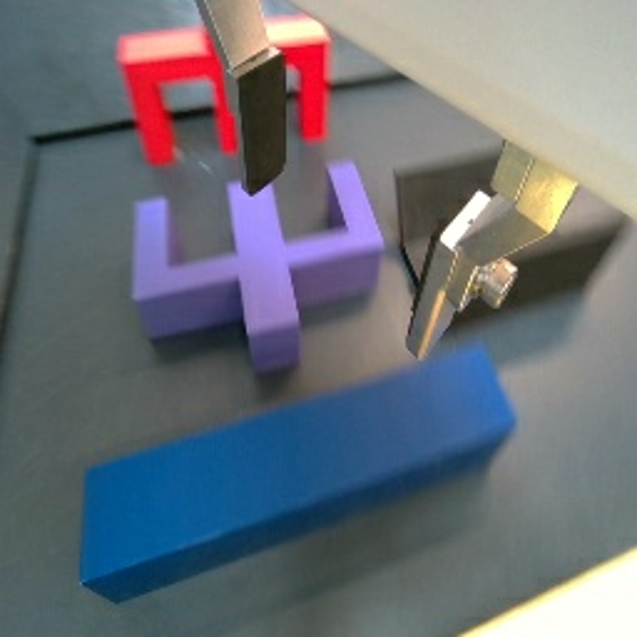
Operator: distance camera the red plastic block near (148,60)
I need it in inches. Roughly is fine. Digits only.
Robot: 11
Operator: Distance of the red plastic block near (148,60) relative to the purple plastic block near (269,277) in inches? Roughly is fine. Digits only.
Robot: 6
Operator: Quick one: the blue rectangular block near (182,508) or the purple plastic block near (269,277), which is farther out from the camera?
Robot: purple plastic block
